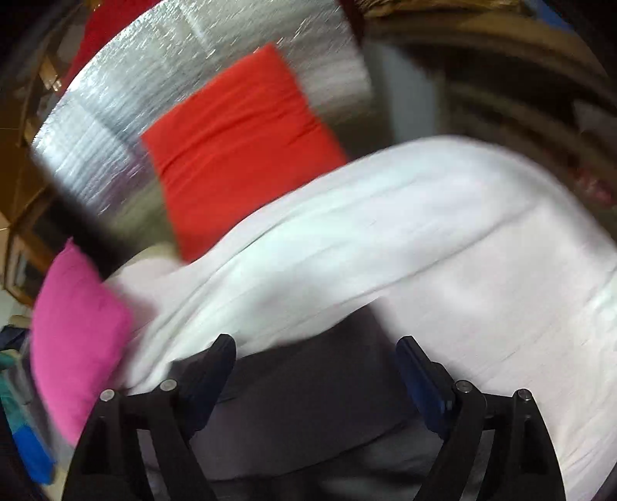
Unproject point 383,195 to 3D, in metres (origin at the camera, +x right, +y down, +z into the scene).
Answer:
(0.102, -0.109, 0.318)

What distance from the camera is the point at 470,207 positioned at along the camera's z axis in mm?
249

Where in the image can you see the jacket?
(309,393)

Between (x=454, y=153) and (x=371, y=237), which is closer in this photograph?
(x=371, y=237)

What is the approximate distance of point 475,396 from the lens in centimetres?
6.3

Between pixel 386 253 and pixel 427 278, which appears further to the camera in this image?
pixel 386 253

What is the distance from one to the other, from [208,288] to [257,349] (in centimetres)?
14.7

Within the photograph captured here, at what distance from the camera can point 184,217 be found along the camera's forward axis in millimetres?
458

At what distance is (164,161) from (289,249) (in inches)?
17.62

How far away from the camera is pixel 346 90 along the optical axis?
1.673ft

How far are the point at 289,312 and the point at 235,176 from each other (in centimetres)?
32.2

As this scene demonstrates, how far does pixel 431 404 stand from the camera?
72 millimetres

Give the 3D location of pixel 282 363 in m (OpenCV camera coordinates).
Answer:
(-0.028, 0.089, 0.213)

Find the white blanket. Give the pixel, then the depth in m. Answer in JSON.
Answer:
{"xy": [444, 251], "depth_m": 0.232}

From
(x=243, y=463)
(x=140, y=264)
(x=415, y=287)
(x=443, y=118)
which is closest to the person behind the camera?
(x=243, y=463)

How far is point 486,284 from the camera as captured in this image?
19.1 cm

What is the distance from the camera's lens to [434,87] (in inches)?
19.79

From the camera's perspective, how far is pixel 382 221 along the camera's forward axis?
290 mm

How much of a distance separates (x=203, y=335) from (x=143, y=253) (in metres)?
0.308
